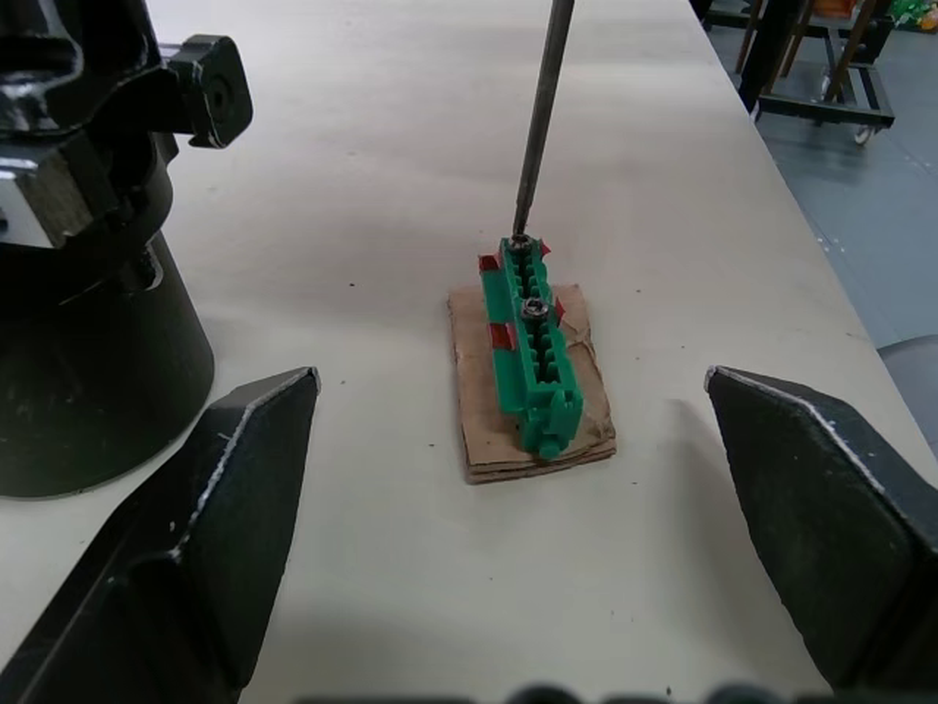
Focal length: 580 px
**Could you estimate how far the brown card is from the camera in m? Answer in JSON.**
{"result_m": 0.099}

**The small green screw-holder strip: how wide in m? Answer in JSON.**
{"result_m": 0.014}

